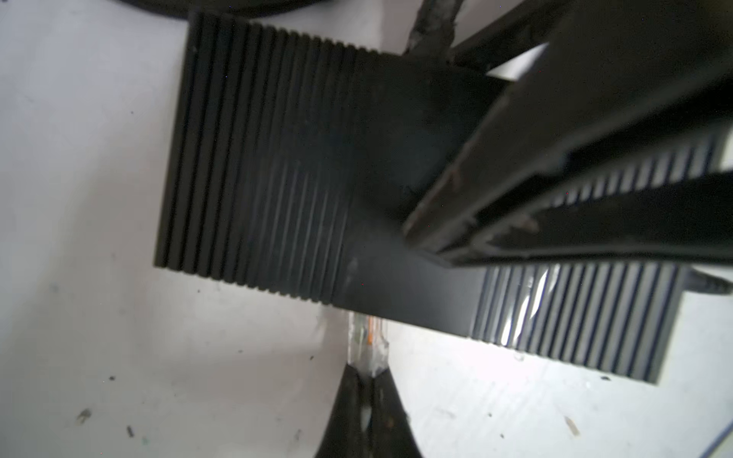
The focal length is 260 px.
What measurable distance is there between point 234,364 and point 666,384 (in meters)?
0.164

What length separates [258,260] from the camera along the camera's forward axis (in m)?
0.070

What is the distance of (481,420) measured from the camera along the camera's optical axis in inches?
3.87

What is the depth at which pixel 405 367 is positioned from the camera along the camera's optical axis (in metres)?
0.098

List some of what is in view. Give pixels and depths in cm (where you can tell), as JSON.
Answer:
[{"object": "shared switch", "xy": [258, 158], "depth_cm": 6.8}, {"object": "clear plug", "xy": [366, 341]}]

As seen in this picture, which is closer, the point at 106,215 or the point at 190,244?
the point at 190,244

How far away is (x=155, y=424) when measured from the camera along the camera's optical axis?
10.4 cm

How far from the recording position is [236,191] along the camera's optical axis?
0.069m

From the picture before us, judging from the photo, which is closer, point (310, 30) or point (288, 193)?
point (288, 193)

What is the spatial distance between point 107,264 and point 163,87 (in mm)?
67

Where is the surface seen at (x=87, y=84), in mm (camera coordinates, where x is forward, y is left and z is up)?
(96, 103, 48)

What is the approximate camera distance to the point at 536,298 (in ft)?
0.222

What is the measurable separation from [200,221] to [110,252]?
6.3cm

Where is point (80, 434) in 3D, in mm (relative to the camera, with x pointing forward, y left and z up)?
(105, 116, -81)

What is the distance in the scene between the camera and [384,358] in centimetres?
8.6

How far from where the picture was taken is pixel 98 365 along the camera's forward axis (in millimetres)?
103

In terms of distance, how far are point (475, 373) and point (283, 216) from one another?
8.8cm
